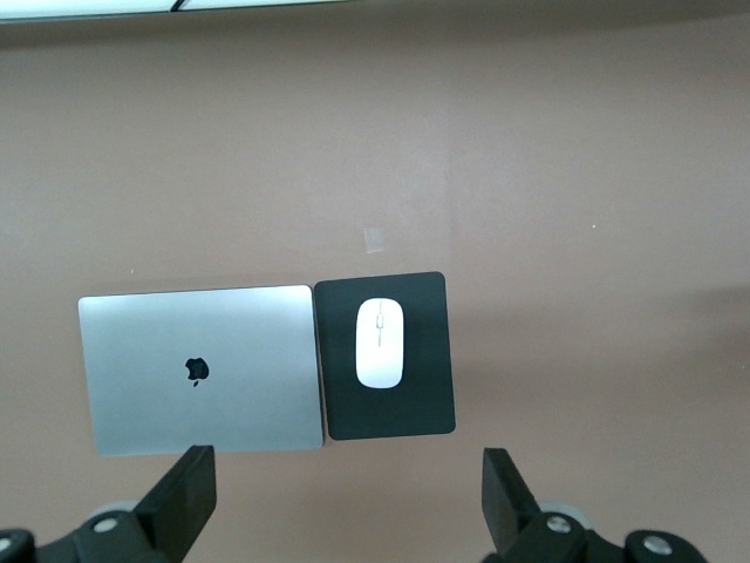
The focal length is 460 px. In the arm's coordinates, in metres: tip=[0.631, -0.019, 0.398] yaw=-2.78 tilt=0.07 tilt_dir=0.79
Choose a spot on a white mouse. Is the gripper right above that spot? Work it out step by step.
White mouse: at (381, 316)
Where the gripper would land: (391, 298)
Offset right in the picture ≈ -0.013 m
Offset up in the picture ≈ -0.022 m
Picture right, in the arm's axes = (cos(yaw), sin(yaw)) = (cos(-2.78), sin(-2.78)) = (-0.935, -0.354)
Picture up, in the arm's axes = (-sin(yaw), cos(yaw)) = (0.354, -0.935)
Move = offset right · picture right + offset up · picture up = -0.013 · (-0.935, -0.354) + (-0.022) · (0.354, -0.935) = (0.004, 0.025) m
New position = tip + move = (0.631, -0.019) + (0.004, 0.025) = (0.635, 0.006) m
Distance to move = √(0.004² + 0.025²) = 0.025 m
Lined up (within 0.02 m)? 0.025 ≥ 0.02, so no
